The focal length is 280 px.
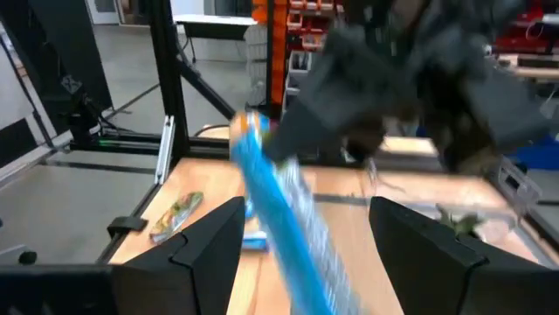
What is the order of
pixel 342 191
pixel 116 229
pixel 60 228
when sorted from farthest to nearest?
1. pixel 60 228
2. pixel 342 191
3. pixel 116 229

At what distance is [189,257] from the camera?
0.06m

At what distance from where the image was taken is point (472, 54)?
15.3 centimetres

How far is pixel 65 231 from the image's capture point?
1574 millimetres

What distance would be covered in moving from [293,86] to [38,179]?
6.465 ft

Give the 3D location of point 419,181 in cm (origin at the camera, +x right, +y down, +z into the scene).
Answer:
(31.7, 5.0, 64.2)

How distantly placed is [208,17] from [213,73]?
101.1 cm

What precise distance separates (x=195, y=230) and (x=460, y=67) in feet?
0.53

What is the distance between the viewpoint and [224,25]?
4.35 meters

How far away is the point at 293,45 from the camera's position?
2258 mm

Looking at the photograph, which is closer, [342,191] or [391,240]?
[391,240]

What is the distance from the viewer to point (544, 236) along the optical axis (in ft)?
1.63

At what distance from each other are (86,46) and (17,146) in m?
1.08

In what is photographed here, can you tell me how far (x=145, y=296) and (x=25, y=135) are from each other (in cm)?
285.2

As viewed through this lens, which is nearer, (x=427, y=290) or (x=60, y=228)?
(x=427, y=290)

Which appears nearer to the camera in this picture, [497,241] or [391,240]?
[391,240]

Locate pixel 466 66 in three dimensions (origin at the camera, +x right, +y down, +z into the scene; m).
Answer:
(0.102, -0.051, 0.154)

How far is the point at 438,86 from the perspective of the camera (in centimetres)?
16.2

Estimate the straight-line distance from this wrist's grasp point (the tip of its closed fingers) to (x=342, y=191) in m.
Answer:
0.51

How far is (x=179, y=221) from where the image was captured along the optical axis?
19.26 inches

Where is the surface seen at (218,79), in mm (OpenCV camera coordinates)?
(-876, -1136, 4003)

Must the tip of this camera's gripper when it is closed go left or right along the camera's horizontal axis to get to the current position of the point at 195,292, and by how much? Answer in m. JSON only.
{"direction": "left", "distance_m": 0.029}

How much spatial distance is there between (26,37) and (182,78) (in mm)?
314

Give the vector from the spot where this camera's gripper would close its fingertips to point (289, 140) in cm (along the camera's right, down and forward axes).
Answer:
(-0.6, -2.9, 4.4)

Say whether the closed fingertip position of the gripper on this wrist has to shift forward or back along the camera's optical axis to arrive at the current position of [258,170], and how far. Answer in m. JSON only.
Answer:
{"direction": "forward", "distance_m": 0.041}

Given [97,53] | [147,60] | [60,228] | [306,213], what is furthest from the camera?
[147,60]

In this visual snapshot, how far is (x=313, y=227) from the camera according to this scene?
0.14 meters
